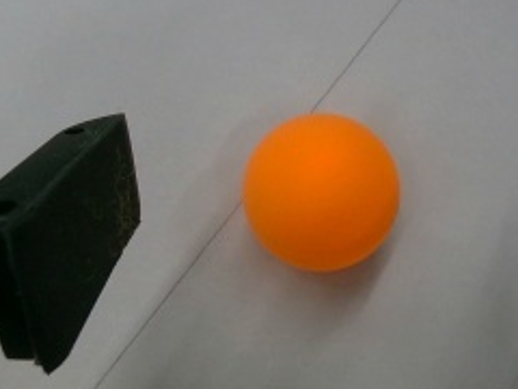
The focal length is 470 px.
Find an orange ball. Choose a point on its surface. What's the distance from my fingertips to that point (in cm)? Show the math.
Where the fingertips would meet: pixel (327, 159), depth ≈ 10.8 cm
Orange ball: pixel (320, 184), depth ≈ 10.5 cm
Ahead = object depth − fingertip depth = 10.5 − 10.8 = -0.3 cm
Right of the fingertips ≈ -0.2 cm
Down from the fingertips ≈ 0.6 cm
Straight-line distance = √(ahead² + right² + down²) = √((-0.3)² + (-0.2)² + 0.6²) = 0.7 cm
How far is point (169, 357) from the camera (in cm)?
12.3
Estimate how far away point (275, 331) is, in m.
0.128
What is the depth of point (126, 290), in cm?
12.9
